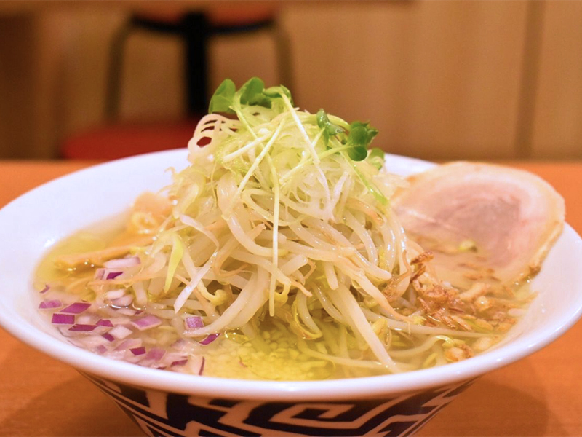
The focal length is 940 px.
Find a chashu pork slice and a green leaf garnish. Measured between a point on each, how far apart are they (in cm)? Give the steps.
Chashu pork slice: pixel (481, 220), depth ≈ 42.0 cm
Green leaf garnish: pixel (360, 140), depth ≈ 34.8 cm
Offset across the image ≈ 6.6 cm
Depth offset = 42.0 - 34.8 = 7.2 cm
Straight-line distance = √(offset across the image² + depth offset²) = √(6.6² + 7.2²) = 9.8 cm
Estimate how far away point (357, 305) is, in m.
0.339
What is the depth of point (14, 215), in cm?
37.3
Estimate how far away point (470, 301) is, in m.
0.365
